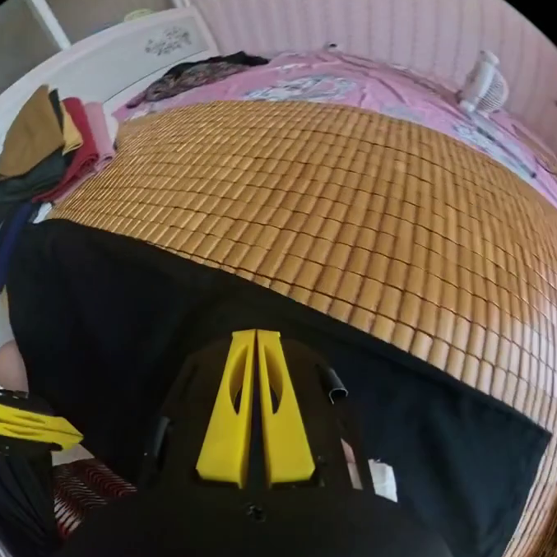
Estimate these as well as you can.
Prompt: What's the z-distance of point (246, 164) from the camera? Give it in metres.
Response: Approx. 0.460 metres

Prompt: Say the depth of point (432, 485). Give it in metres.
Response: Approx. 0.157 metres

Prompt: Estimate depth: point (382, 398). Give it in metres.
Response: Approx. 0.219 metres

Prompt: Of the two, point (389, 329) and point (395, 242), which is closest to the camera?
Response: Point (389, 329)

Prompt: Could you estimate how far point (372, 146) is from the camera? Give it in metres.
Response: Approx. 0.464 metres

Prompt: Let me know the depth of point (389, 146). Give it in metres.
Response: Approx. 0.459 metres

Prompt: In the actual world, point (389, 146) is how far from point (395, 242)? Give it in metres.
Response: Approx. 0.290 metres

